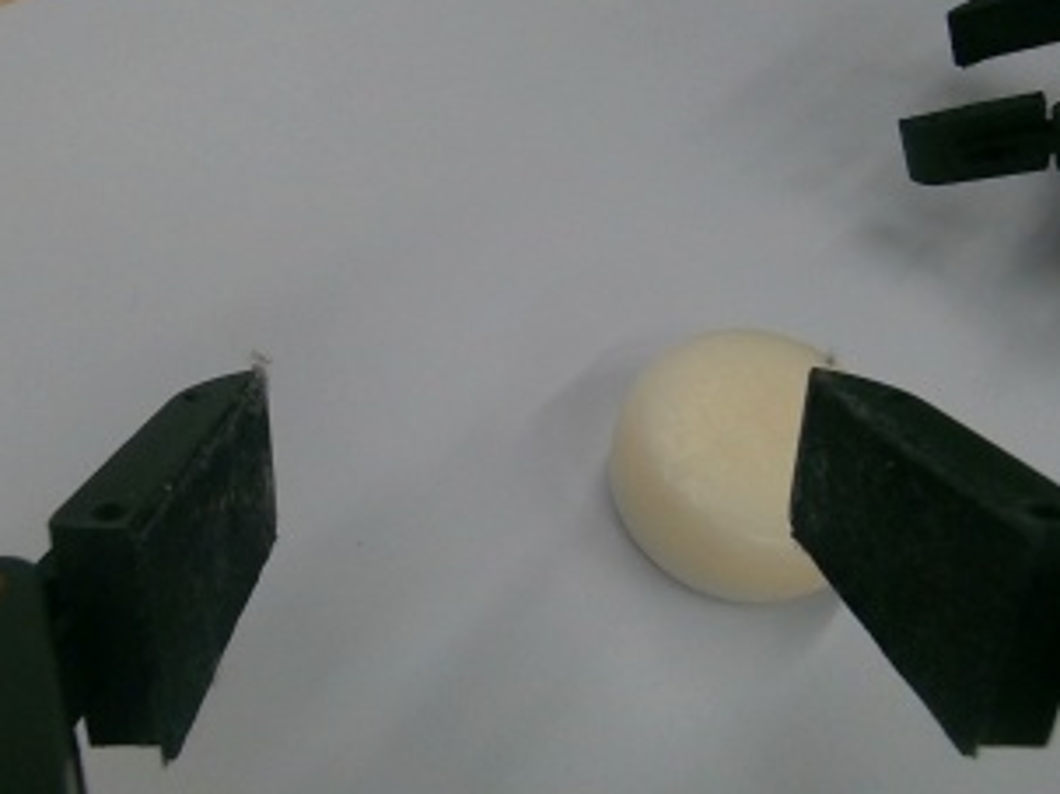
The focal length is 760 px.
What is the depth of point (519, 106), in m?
0.306
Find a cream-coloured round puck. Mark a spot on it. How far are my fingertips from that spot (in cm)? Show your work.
Where the fingertips would meet: at (519, 425), depth ≈ 11.4 cm
Cream-coloured round puck: at (715, 403), depth ≈ 18.0 cm
Ahead = object depth - fingertip depth = 18.0 - 11.4 = 6.6 cm
Right of the fingertips ≈ 5.2 cm
Down from the fingertips ≈ -0.1 cm
Distance = sqrt(ahead^2 + right^2 + down^2) = sqrt(6.6^2 + 5.2^2 + (-0.1)^2) = 8.4 cm
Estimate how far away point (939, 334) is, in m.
0.243
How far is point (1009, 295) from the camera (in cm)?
25.5
